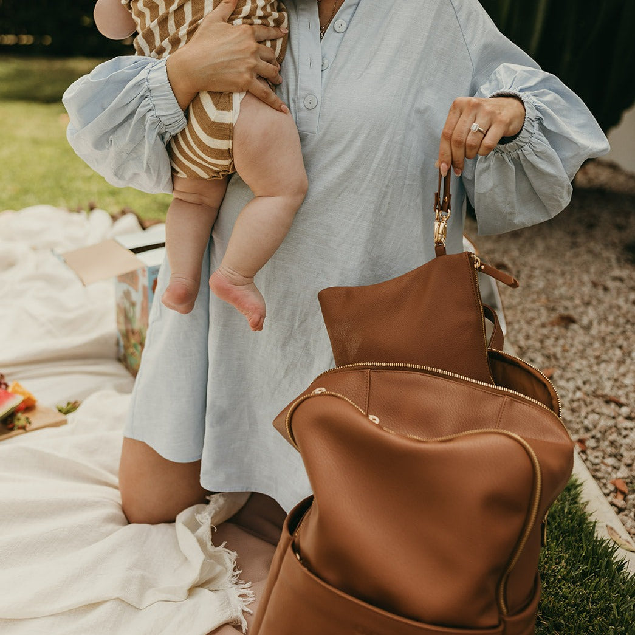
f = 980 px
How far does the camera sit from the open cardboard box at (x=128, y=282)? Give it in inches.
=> ~47.2 in.
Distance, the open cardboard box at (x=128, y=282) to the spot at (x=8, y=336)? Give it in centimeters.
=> ~18.4 cm.
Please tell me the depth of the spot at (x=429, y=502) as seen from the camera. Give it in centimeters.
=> ~60.9 cm.
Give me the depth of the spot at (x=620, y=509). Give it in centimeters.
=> ~103.3 cm.
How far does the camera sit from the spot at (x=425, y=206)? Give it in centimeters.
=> ~78.9 cm.
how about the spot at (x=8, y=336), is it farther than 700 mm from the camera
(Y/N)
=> Y.
